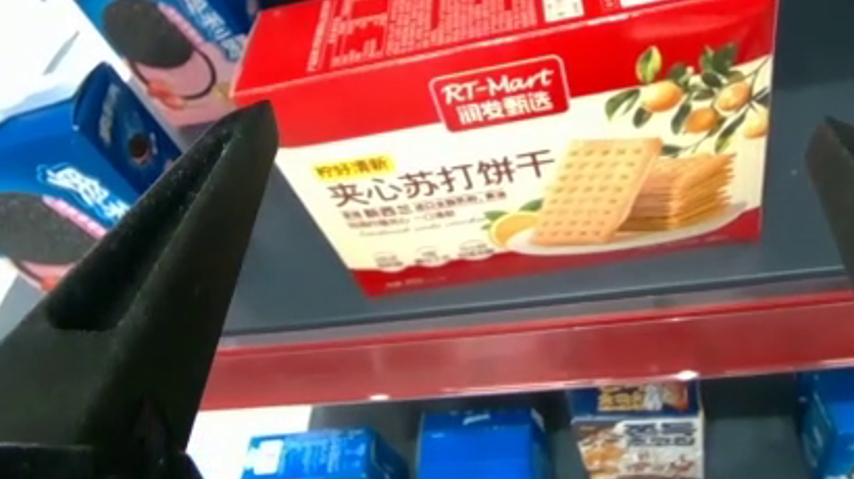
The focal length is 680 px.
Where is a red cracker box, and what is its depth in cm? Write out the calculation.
Pixel: (517, 96)
Endpoints: (284, 171), (771, 67)
Apparent size = √((771 − 284)² + (171 − 67)²) = 498 px
Physical size ≈ 19.9 cm
Depth = focal length × physical size ÷ apparent size = 680 × 19.9 ÷ 498 = 27.2 cm
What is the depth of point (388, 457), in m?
0.714
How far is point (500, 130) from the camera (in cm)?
26.6
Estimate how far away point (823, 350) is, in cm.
32.7
